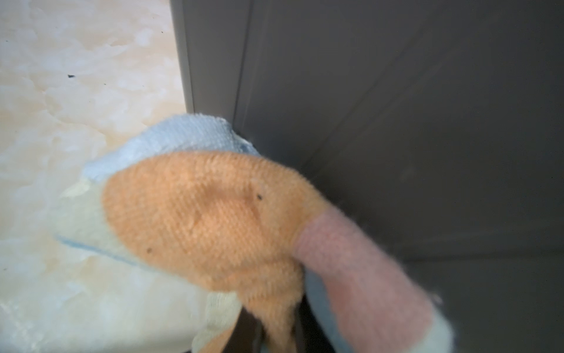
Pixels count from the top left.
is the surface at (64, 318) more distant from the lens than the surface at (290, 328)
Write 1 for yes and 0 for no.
1
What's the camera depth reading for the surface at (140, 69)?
Around 175 mm.
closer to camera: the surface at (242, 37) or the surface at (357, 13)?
Should be the surface at (357, 13).
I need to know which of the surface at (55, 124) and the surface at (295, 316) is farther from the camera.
The surface at (55, 124) sits farther back.
